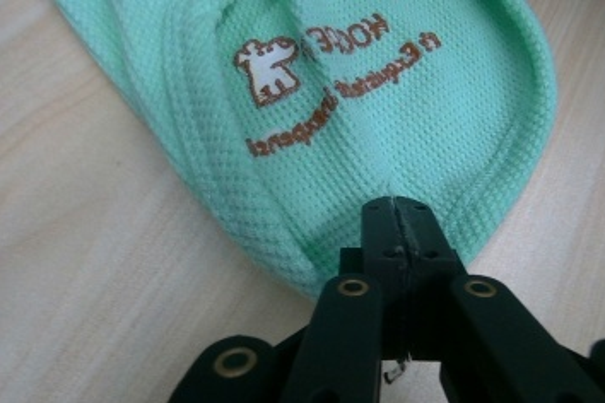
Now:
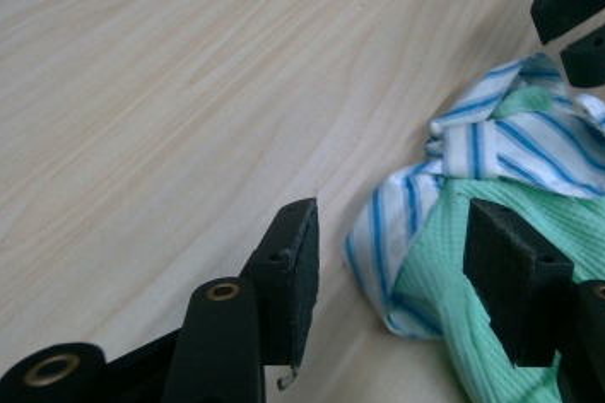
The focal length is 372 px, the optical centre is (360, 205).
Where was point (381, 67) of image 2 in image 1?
out of view
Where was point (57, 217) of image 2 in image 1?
out of view
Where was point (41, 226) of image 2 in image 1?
out of view
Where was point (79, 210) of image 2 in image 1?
out of view
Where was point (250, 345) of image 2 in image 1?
on the gripper
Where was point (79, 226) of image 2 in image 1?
out of view
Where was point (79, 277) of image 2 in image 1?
out of view
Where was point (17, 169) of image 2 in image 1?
out of view
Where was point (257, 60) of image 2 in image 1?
out of view
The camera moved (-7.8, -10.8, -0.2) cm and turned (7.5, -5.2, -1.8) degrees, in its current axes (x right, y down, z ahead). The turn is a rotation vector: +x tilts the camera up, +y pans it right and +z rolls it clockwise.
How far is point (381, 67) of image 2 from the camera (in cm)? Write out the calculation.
Same point in image 1: out of view, so can't triangulate
Estimated depth ≈ 19.5 cm
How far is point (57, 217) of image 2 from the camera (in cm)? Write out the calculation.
Same point in image 1: out of view, so can't triangulate
Estimated depth ≈ 14.6 cm
